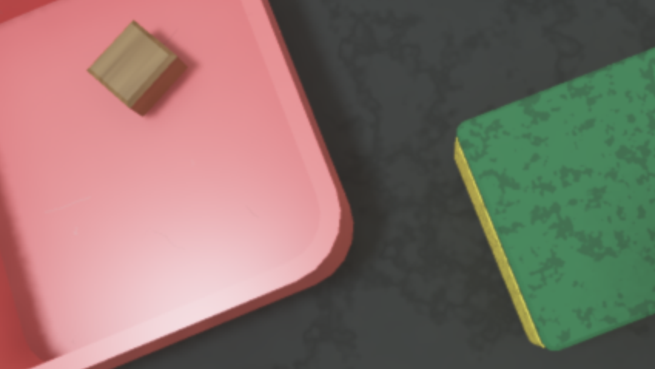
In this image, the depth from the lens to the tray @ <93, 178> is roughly eight inches.
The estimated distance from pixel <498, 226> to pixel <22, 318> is six inches.
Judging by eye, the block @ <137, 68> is eight inches from the camera.
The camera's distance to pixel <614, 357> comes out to seven inches.
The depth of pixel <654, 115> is six inches.
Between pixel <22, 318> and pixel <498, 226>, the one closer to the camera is pixel <498, 226>.
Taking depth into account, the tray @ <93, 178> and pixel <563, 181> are six inches apart.
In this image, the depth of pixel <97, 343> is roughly seven inches.
